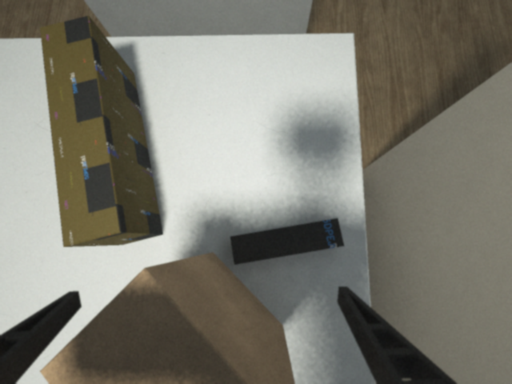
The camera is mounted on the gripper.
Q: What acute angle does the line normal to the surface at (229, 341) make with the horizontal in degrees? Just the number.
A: 0
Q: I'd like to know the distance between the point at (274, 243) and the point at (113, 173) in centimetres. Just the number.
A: 15.5
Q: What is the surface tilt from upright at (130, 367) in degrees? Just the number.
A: 90
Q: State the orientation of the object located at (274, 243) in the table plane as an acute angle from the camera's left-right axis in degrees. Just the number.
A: 10
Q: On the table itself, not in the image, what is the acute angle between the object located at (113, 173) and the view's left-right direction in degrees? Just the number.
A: 76
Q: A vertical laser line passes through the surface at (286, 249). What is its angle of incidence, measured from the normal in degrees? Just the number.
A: 0
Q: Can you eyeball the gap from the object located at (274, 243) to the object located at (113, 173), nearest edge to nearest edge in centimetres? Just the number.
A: 7.3
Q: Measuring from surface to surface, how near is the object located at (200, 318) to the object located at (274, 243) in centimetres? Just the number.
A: 0.8
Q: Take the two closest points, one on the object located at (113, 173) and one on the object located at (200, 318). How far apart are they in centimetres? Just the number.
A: 5.1
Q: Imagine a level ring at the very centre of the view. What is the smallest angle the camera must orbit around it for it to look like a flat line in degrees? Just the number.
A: 79
